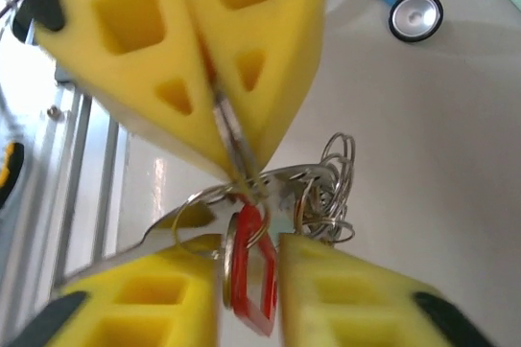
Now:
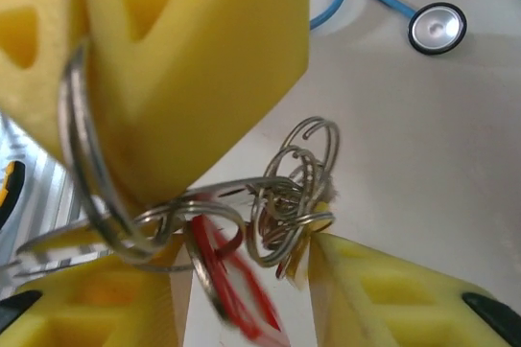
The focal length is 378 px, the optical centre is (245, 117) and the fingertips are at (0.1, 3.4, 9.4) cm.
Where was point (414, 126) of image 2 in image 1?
[389, 111]
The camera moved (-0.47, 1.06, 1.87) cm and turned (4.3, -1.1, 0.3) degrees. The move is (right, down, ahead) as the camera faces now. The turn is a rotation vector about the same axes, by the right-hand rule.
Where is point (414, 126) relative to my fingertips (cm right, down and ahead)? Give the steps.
Match in image 1: (389, 111)
Lens distortion: small
Corrected for the turn = (389, 111) rotated by (-4.3, 1.1, -0.3) degrees = (398, 139)
Disparity in x = 398 - 414 = -16 px
Pixels from centre = 398 - 245 = 153 px
Depth = (focal length * move right - pixels from centre * move ahead) / disparity = (378 * (-0.47) - 153 * 1.87) / (-16) = (-177.66 - 286.11) / (-16) = -463.77 / (-16) = 29.0 cm
Right of the camera = (x - centre x) * depth / focal length = (414 - 245) * 29.0 / 378 = 13.0 cm
Down from the camera = (y - centre y) * depth / focal length = (126 - 117) * 29.0 / 378 = 0.7 cm
From the fingertips = (right, down, depth) - fingertips = (13.0, 0.7, 29.0) - (0.1, 3.4, 9.4) = (12.9, -2.7, 19.6) cm
Between the fingers? no
